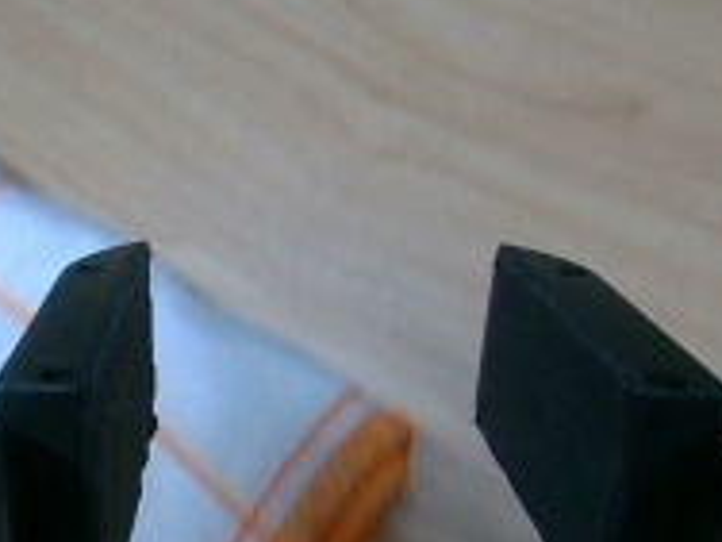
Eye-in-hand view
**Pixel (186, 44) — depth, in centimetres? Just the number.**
23.1

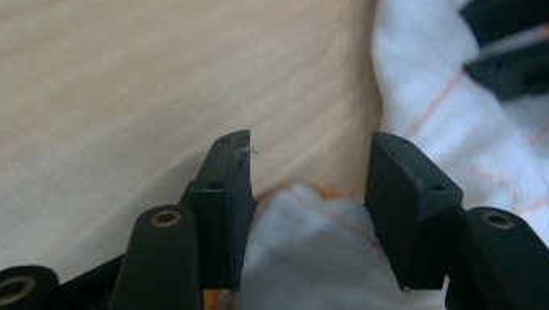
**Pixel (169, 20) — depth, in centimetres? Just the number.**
13.5

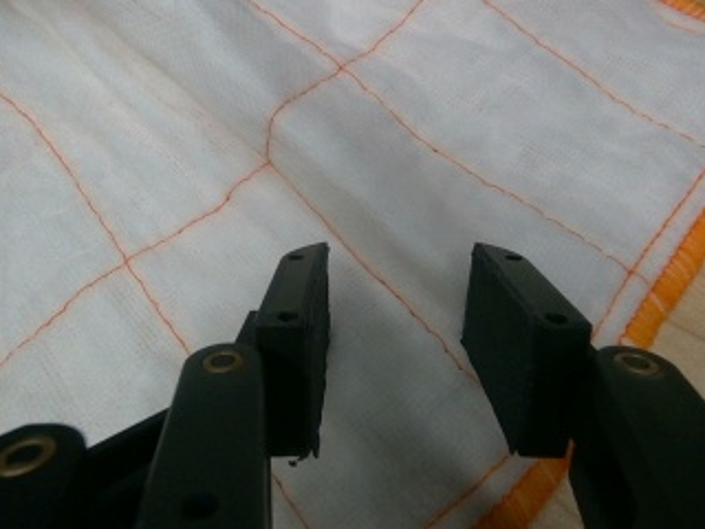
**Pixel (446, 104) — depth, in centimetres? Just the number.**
13.7

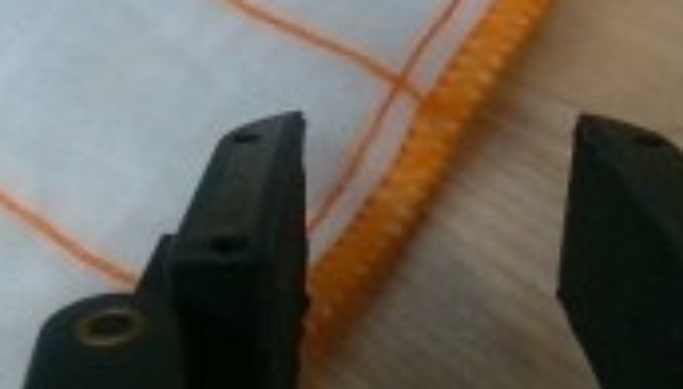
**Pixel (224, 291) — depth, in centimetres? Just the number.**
7.2

